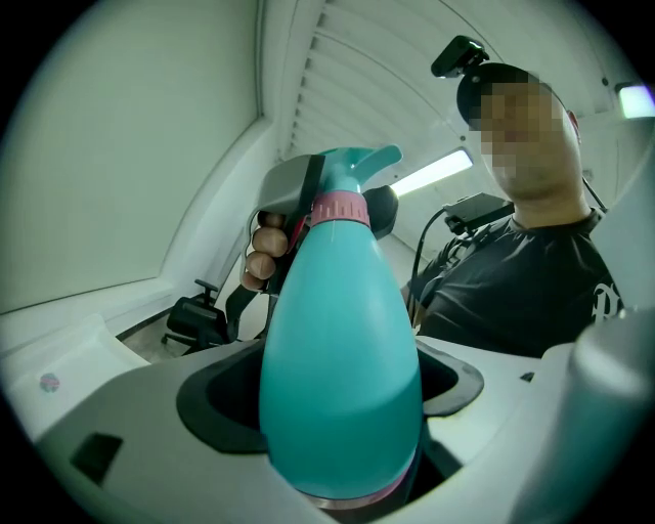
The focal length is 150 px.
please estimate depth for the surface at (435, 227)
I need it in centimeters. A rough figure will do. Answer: 231 cm.
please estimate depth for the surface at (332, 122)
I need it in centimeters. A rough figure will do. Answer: 150 cm.
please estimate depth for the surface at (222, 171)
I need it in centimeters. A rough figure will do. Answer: 131 cm.
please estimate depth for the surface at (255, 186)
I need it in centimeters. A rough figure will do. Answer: 216 cm.
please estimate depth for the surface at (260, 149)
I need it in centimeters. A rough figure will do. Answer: 161 cm.
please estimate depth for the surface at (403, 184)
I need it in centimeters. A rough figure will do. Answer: 150 cm.
